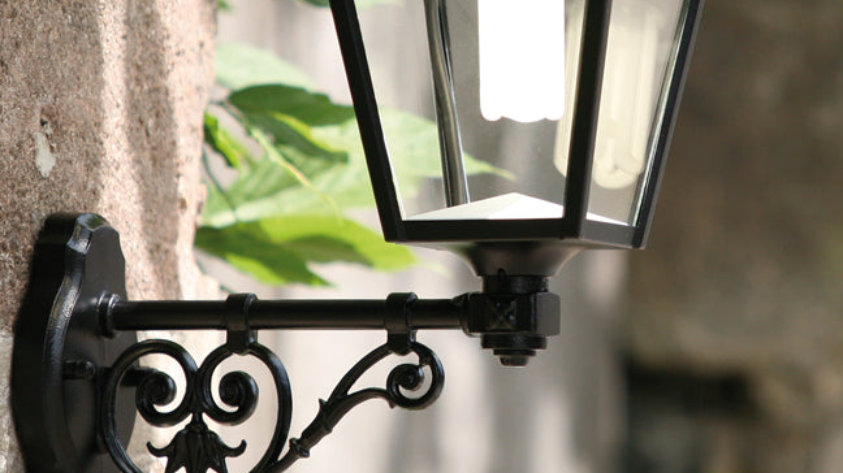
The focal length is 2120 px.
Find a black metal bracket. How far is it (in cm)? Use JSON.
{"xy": [195, 398], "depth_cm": 121.2}
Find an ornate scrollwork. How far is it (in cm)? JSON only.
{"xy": [237, 409], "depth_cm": 122.3}
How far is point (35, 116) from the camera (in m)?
1.183
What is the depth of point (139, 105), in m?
1.313
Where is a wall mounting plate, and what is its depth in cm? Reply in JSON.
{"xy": [68, 376], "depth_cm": 117.4}
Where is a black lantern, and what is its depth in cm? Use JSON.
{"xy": [454, 74], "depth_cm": 118.5}
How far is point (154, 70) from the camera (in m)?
1.333
